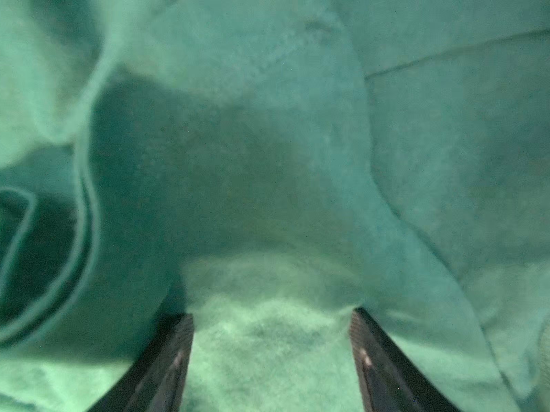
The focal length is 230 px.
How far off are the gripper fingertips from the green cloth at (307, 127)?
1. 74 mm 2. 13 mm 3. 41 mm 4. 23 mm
1
